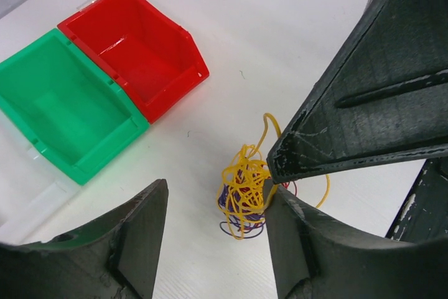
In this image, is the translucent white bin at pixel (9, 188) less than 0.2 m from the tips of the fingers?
Nope

